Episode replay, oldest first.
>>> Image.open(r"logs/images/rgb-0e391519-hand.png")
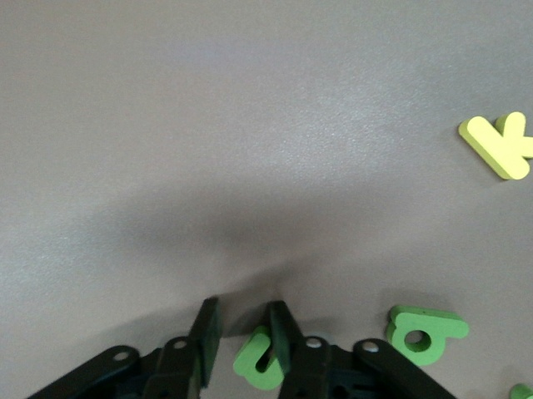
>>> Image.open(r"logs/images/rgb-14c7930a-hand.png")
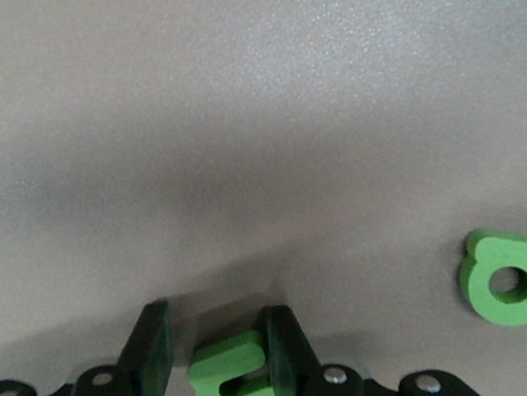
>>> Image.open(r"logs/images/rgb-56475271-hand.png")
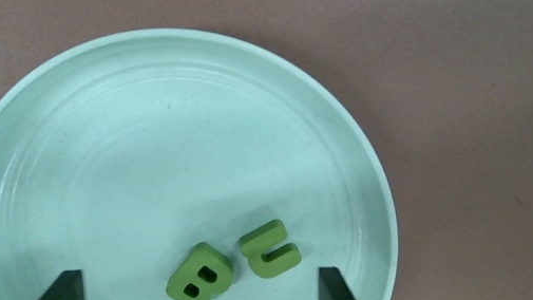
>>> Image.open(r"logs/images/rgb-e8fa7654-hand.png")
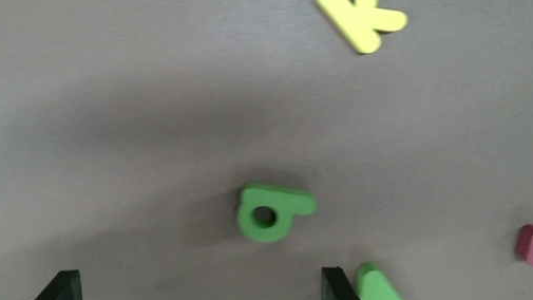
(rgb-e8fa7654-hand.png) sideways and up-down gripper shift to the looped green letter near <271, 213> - Right 3.0 cm and up 1.8 cm
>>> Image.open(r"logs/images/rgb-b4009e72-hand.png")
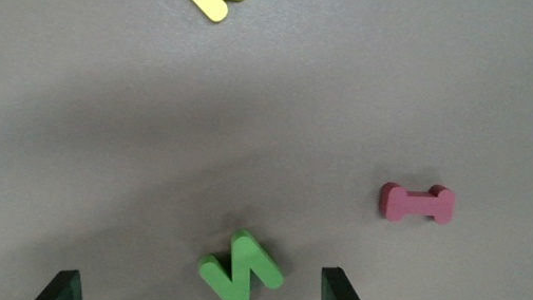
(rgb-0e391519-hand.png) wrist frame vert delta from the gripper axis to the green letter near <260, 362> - Down 1.4 cm
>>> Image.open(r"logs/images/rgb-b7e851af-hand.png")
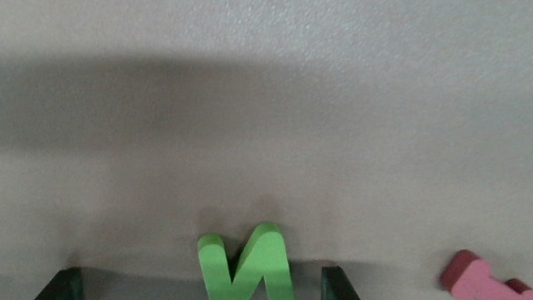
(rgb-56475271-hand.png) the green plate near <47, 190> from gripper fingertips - 9.0 cm
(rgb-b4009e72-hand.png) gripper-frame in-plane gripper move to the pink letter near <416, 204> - Right 9.7 cm and up 2.2 cm
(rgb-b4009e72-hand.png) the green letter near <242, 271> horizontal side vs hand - Right
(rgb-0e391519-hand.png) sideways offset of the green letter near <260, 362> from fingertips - Right 0.7 cm
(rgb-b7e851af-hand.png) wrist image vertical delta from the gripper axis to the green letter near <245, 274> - Up 1.3 cm
